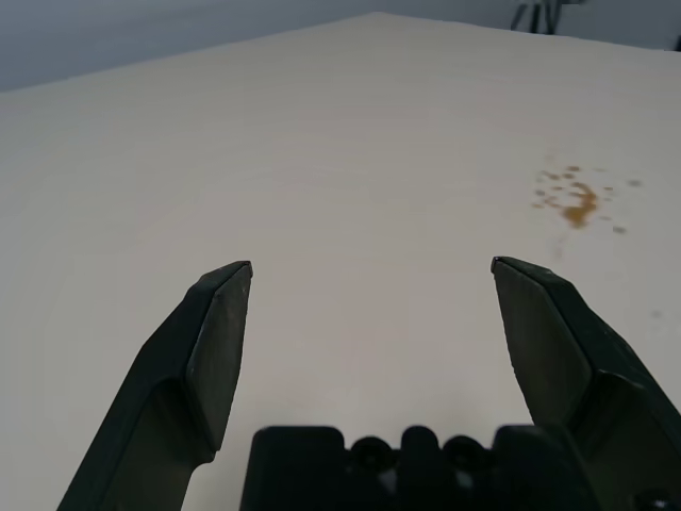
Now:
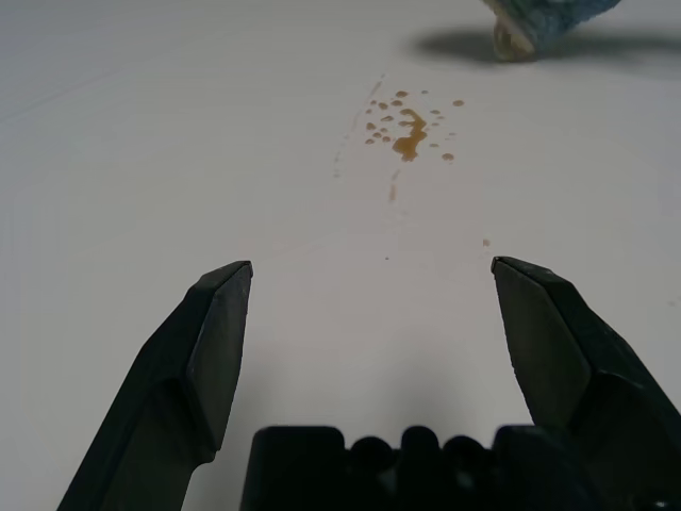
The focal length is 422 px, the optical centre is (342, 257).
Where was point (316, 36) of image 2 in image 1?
[489, 110]
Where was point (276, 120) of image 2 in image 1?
[447, 176]
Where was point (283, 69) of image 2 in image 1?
[456, 134]
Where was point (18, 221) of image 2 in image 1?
[231, 223]
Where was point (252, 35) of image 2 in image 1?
[429, 104]
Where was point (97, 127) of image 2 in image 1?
[295, 162]
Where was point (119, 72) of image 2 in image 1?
[315, 123]
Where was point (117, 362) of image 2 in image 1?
[296, 346]
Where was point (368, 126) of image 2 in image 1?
[536, 192]
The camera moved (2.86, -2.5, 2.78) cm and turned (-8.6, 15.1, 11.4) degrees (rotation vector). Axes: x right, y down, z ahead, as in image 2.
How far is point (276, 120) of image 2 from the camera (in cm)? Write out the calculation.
Match in image 1: (447, 176)
Lens distortion: small
Without the rotation = (447, 176) rotated by (8.6, -15.1, -11.4) degrees = (312, 102)
Shift in x = 312 - 276 = 36 px
Pixels from centre = 312 - 342 = -30 px
Depth = (focal length * move right - pixels from centre * move ahead) / shift = (422 * 2.86 - (-30) * 2.78) / 36 = (1206.92 - (-83.4)) / 36 = 1290.32 / 36 = 35.8 cm
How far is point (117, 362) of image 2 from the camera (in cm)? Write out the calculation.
Match in image 1: (296, 346)
Lens distortion: small
Without the rotation = (296, 346) rotated by (8.6, -15.1, -11.4) degrees = (194, 304)
Shift in x = 194 - 117 = 77 px
Pixels from centre = 194 - 342 = -148 px
Depth = (focal length * move right - pixels from centre * move ahead) / shift = (422 * 2.86 - (-148) * 2.78) / 77 = (1206.92 - (-411.44)) / 77 = 1618.36 / 77 = 21.0 cm
